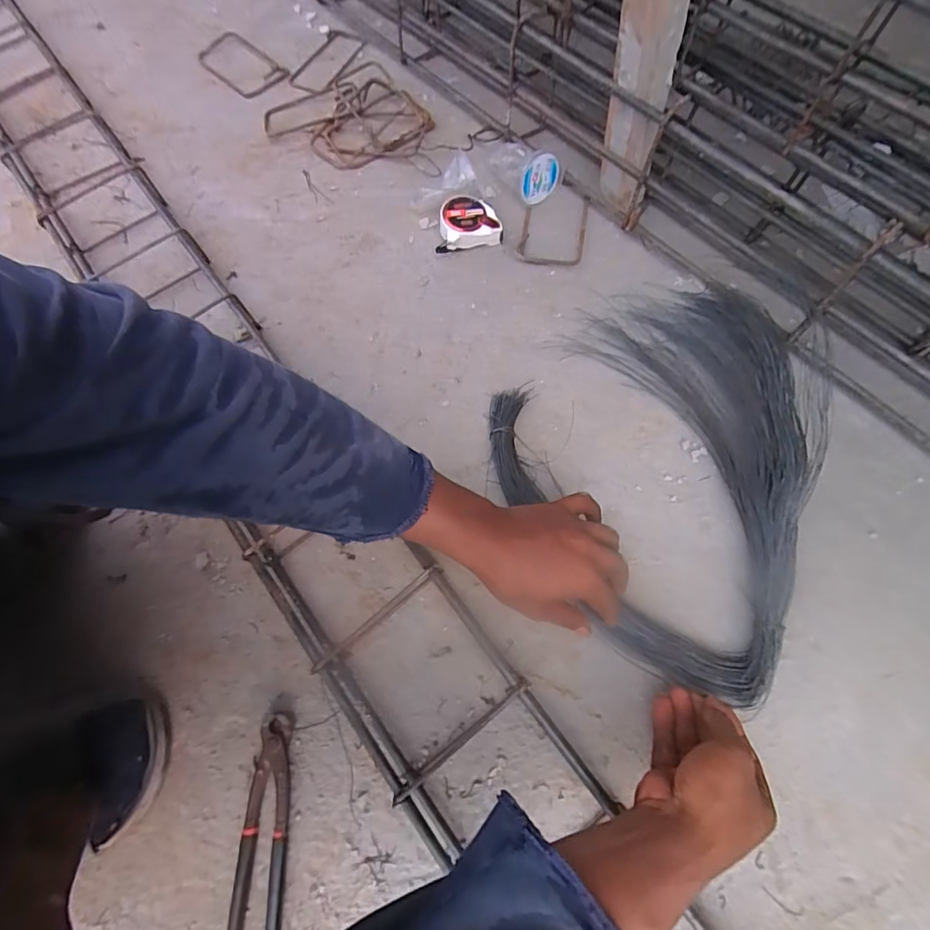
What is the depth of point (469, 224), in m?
0.636
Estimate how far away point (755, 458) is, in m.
0.494
